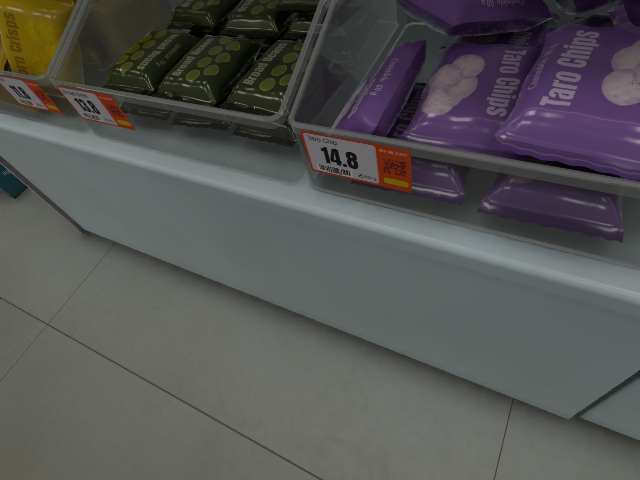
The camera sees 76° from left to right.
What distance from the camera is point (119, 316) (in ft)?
3.130

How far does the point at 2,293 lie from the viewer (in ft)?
3.509

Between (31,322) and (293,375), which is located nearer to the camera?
(293,375)

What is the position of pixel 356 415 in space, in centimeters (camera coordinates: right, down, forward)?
(6.5, 31.5, 73.0)

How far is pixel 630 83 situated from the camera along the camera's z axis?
30.8cm

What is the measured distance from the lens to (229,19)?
2.012 ft

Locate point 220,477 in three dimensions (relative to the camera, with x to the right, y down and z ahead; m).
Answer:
(-0.175, 0.418, 0.717)

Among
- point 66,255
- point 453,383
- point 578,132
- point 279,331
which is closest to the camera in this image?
point 578,132

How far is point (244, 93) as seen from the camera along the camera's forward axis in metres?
0.493

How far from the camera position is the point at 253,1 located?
0.613 m

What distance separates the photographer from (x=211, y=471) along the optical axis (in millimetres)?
725

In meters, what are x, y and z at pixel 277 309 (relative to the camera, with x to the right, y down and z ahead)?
(-0.092, 0.151, 0.882)

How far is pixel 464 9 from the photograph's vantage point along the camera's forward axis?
0.425m

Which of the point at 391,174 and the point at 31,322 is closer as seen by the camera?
the point at 391,174

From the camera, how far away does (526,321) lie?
18.25 inches

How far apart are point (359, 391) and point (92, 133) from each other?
2.082ft

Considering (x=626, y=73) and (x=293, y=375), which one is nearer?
(x=626, y=73)

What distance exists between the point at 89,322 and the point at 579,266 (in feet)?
3.261

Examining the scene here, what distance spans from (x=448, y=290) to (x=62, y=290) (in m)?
0.978

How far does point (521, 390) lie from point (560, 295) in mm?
325

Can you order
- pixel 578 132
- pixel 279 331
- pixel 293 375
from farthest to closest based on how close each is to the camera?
pixel 279 331 → pixel 293 375 → pixel 578 132

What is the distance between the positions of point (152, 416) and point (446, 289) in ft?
2.115

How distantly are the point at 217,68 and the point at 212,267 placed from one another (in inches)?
17.51
